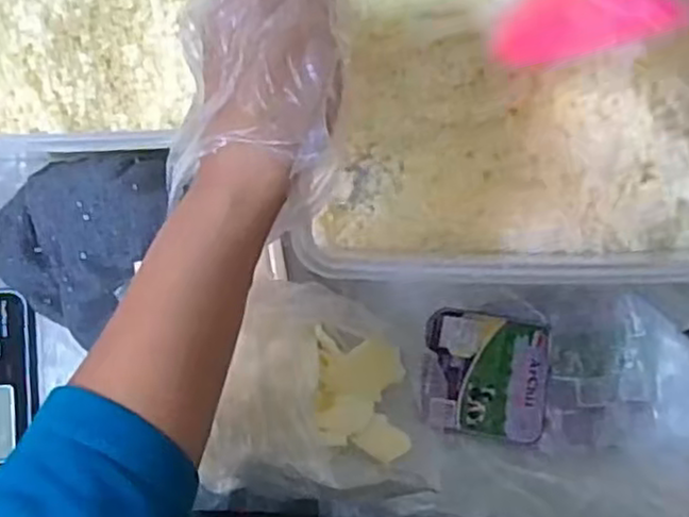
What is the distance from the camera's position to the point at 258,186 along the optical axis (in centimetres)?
31.1

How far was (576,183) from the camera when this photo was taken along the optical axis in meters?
0.437

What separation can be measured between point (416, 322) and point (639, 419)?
15.4 centimetres

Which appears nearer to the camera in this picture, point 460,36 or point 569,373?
point 460,36

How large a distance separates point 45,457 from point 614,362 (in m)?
0.390

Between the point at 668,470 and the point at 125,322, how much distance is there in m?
0.370

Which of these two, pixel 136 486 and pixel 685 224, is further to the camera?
pixel 685 224

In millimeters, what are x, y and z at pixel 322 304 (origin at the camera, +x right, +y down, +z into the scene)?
(-14, 26, 433)

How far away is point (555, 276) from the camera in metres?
0.534

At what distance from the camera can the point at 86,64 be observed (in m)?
0.443

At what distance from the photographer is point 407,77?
434 millimetres

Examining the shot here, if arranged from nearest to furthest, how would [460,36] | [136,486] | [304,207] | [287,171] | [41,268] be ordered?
[136,486]
[287,171]
[304,207]
[460,36]
[41,268]

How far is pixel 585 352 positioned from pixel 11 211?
396mm

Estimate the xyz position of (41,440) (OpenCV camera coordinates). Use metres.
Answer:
(-0.115, 0.070, 0.273)

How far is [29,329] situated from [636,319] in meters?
0.405

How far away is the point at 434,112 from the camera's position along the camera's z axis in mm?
441

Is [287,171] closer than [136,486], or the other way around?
[136,486]

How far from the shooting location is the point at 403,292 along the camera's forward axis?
1.700 ft

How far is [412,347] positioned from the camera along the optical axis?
1.705 feet

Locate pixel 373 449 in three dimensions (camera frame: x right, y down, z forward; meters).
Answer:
(0.015, 0.107, 0.434)

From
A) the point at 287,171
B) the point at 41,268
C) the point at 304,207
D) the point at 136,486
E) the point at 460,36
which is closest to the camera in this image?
the point at 136,486

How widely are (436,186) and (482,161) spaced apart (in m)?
0.027

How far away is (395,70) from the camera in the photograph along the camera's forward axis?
433 mm
